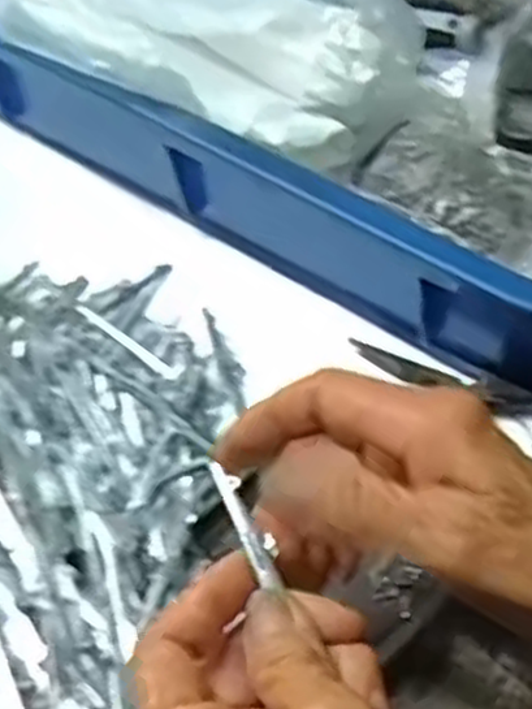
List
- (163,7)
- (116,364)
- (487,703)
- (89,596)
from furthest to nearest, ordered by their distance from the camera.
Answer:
(163,7)
(116,364)
(89,596)
(487,703)

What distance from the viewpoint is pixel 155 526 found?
1.252ft

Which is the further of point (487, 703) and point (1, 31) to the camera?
point (1, 31)

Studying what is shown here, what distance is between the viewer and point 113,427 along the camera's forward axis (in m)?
0.405

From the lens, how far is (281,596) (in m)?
0.271

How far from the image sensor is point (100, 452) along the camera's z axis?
0.394 m

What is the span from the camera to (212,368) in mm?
439

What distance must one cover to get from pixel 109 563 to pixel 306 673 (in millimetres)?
128

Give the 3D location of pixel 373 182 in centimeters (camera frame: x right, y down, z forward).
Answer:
(5.3, -8.3, 48.1)

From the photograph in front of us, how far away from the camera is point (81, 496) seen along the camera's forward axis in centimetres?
37.6

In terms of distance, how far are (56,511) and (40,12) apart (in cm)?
23.8

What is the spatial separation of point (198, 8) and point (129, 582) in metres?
0.272

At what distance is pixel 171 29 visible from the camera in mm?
478

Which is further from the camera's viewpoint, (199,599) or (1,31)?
(1,31)

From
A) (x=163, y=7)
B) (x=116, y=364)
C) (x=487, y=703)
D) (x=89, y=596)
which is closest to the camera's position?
(x=487, y=703)

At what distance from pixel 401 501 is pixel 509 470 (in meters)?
0.031

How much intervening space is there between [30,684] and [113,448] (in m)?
0.100

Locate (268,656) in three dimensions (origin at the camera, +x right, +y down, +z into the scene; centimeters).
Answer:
(0.1, 8.1, 25.7)

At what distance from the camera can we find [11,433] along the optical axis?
39.8 centimetres

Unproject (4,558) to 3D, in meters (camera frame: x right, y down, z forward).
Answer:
(-0.096, 0.075, 0.363)

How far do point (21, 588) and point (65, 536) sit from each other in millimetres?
25

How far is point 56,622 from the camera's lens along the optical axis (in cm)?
34.3

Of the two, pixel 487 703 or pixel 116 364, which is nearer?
pixel 487 703
